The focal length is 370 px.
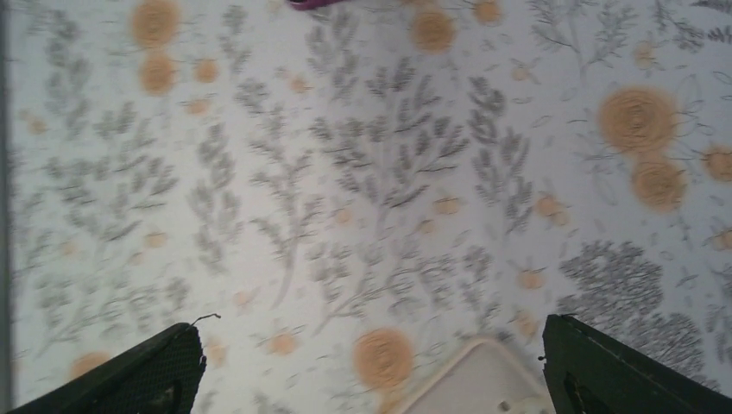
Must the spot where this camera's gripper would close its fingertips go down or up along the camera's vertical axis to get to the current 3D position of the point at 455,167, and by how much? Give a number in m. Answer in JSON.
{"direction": "up", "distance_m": 0.062}

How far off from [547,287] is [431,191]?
0.307ft

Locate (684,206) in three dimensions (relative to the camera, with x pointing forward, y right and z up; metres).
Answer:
(0.224, 0.194, 0.002)

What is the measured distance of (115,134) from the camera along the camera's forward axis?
270 mm

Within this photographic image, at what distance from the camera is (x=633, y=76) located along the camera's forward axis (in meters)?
0.234

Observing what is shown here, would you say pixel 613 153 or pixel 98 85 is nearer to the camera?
pixel 613 153

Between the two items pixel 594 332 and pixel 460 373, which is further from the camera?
pixel 460 373

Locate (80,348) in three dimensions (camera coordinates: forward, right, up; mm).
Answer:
(260, -203, -98)

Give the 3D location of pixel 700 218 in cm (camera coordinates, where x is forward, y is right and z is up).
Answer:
(22.3, 20.2, -0.5)

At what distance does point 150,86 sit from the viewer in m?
0.270

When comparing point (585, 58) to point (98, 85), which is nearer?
point (585, 58)

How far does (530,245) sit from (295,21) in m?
0.220

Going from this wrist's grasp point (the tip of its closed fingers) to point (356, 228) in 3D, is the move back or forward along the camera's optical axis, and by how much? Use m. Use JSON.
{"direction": "forward", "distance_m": 0.150}

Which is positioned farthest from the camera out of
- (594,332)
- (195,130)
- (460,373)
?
(195,130)

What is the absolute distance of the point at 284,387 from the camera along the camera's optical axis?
242 millimetres

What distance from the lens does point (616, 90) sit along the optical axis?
234mm

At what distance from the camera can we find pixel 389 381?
9.26 inches

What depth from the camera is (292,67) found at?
10.19 inches

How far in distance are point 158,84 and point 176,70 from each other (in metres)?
0.017

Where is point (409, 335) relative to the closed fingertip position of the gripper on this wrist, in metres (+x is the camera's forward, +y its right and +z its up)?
(0.141, 0.025, -0.046)

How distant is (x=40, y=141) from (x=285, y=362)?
0.813ft

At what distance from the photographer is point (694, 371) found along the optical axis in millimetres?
217

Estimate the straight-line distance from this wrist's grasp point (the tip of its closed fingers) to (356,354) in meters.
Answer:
0.155

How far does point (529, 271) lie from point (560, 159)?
0.243 ft

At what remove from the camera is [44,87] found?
0.279 metres

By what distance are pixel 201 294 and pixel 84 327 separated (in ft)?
0.300

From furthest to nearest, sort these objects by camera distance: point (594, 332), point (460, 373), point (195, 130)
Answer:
1. point (195, 130)
2. point (460, 373)
3. point (594, 332)
